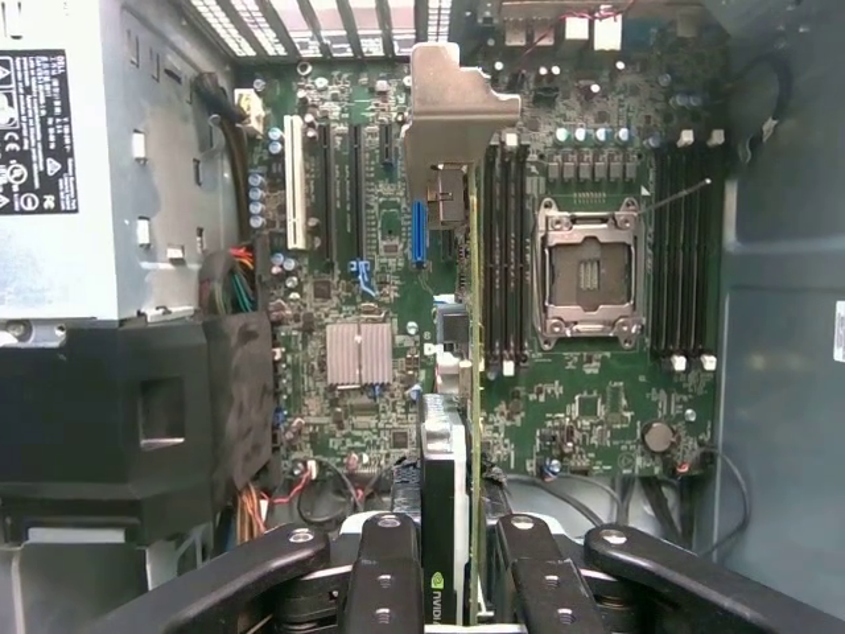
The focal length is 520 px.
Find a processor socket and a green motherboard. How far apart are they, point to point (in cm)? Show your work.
Processor socket: pixel (588, 251), depth: about 35.2 cm
Green motherboard: pixel (600, 145), depth: about 34.6 cm
Difference in the image plane: about 7.0 cm
Depth difference = 35.2 - 34.6 = 0.6 cm
Straight-line distance = sqrt(difference in the image plane^2 + depth difference^2) = sqrt(7.0^2 + 0.6^2) = 7.0 cm
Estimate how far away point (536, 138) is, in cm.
34.8
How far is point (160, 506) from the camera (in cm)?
23.3
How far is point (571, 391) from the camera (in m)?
0.364
